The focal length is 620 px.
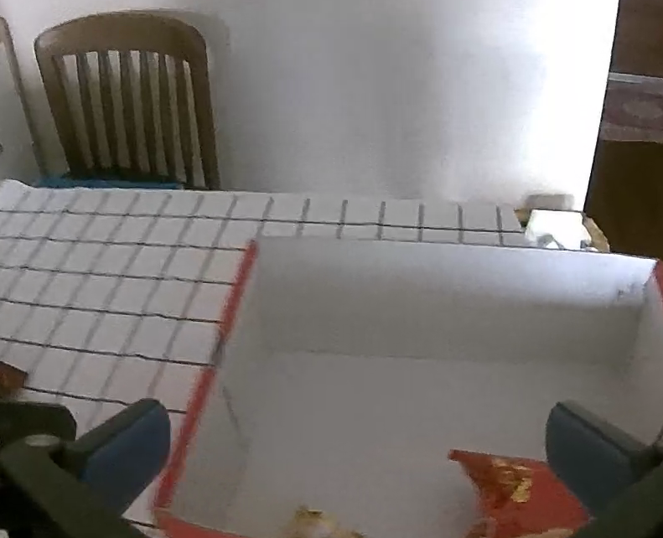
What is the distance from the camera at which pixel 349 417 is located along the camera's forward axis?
423 millimetres

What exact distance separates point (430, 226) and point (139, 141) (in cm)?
89.7

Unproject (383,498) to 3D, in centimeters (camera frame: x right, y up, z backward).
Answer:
(3.2, -14.4, -37.3)

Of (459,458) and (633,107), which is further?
(633,107)

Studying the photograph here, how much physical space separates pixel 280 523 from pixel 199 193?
1.271ft

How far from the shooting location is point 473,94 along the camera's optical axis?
3.910 feet

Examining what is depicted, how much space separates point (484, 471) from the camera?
33.3 centimetres

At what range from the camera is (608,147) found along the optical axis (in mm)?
2186

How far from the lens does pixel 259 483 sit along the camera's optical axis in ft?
1.265

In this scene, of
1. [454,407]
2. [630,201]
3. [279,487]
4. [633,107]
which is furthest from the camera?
[633,107]

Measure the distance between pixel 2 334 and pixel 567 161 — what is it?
44.81 inches

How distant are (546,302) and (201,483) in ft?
0.830

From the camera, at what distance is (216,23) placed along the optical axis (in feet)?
3.794

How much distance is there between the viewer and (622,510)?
6.9 centimetres

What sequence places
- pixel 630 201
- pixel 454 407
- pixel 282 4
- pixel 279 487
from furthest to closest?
pixel 630 201 > pixel 282 4 > pixel 454 407 > pixel 279 487

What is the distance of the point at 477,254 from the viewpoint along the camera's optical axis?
1.298ft

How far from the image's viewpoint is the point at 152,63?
1162 mm

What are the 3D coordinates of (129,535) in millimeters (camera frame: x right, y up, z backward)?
(-24, -31, -66)

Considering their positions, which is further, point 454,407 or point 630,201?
point 630,201

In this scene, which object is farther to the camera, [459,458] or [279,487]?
[279,487]

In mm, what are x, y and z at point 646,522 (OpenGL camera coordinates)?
(38, -31, -65)

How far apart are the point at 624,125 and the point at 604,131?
12.2 cm

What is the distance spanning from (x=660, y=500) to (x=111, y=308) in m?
0.510
